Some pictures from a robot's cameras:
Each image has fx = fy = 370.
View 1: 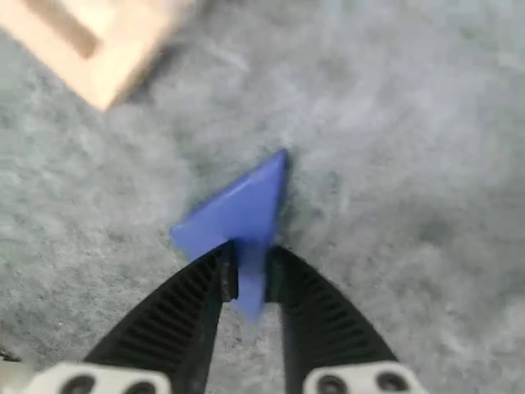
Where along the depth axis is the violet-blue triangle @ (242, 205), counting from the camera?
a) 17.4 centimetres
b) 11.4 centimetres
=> b) 11.4 centimetres
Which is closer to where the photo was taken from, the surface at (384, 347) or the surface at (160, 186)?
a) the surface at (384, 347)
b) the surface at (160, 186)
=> a) the surface at (384, 347)
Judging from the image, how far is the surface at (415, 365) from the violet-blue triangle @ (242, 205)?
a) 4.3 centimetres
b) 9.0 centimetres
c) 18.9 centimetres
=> b) 9.0 centimetres
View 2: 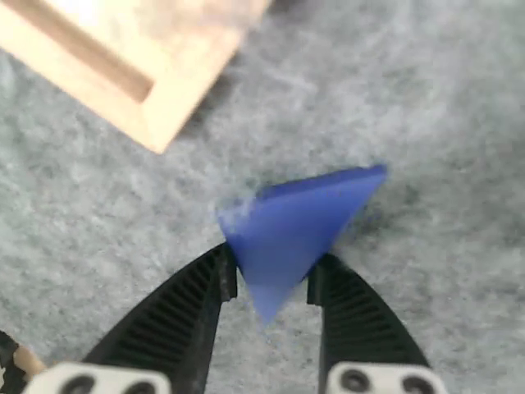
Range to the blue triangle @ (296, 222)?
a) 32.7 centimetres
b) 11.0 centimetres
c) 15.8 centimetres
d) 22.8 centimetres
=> b) 11.0 centimetres
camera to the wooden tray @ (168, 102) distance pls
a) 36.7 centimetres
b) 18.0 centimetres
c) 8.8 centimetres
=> c) 8.8 centimetres
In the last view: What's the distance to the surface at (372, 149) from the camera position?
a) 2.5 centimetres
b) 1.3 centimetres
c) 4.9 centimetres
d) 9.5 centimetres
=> d) 9.5 centimetres
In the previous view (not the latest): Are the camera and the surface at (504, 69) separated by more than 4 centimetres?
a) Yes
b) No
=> a) Yes
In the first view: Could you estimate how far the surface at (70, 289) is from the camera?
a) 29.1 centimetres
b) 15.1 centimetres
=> b) 15.1 centimetres
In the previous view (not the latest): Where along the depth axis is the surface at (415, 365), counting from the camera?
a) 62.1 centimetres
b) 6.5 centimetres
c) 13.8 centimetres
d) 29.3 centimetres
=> c) 13.8 centimetres
